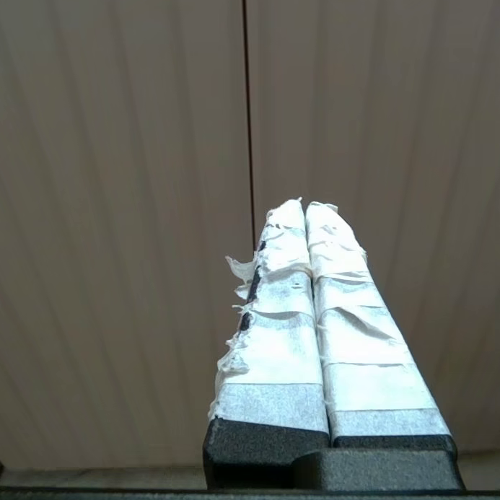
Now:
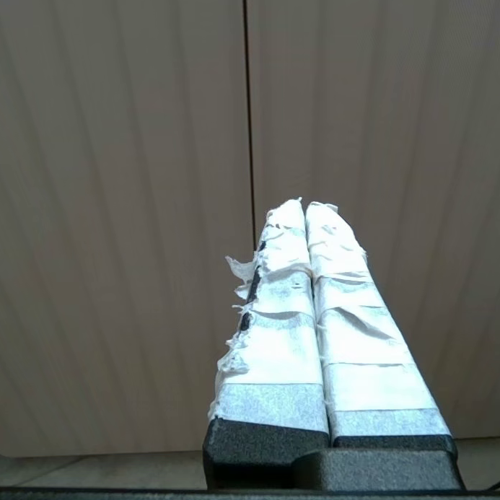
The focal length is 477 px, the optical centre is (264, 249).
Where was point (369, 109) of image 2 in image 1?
[366, 145]
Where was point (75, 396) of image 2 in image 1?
[80, 411]
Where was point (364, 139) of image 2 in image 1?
[361, 173]
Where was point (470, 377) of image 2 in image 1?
[463, 394]
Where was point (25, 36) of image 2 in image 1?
[42, 79]
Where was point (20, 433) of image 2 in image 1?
[26, 445]
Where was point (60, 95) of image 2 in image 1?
[74, 132]
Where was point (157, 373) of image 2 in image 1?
[161, 389]
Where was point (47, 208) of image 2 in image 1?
[58, 235]
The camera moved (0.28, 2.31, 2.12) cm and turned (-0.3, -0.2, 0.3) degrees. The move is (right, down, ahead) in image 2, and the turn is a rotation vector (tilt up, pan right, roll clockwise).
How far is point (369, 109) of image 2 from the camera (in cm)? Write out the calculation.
Match in image 1: (366, 145)
Lens distortion: small
With the camera's turn undone = (366, 145) rotated by (0.3, 0.2, -0.3) degrees = (367, 142)
Shift in y = 142 - 109 = 33 px
Pixels from centre = 142 - 249 = -107 px
Depth = (focal length × move down - pixels from centre × move ahead) / shift = (477 × 2.31 - (-107) × 2.12) / 33 = (1101.87 - (-226.84)) / 33 = 1328.71 / 33 = 40.3 cm
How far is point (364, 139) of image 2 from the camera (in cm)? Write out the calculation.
Match in image 1: (361, 173)
Lens distortion: small
With the camera's turn undone = (361, 173) rotated by (0.3, 0.2, -0.3) degrees = (362, 170)
Shift in y = 170 - 139 = 31 px
Pixels from centre = 170 - 249 = -79 px
Depth = (focal length × move down - pixels from centre × move ahead) / shift = (477 × 2.31 - (-79) × 2.12) / 31 = (1101.87 - (-167.48)) / 31 = 1269.35 / 31 = 40.9 cm
